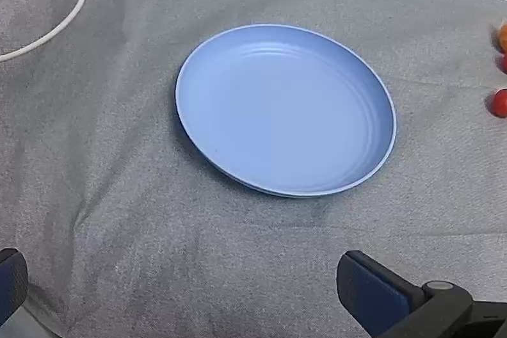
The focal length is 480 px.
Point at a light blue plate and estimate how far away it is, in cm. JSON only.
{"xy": [279, 105], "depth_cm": 42.6}
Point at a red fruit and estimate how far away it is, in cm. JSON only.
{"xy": [506, 100], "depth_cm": 42.2}
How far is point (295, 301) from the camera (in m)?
0.323
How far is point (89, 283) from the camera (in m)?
0.329
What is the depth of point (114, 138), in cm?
40.2
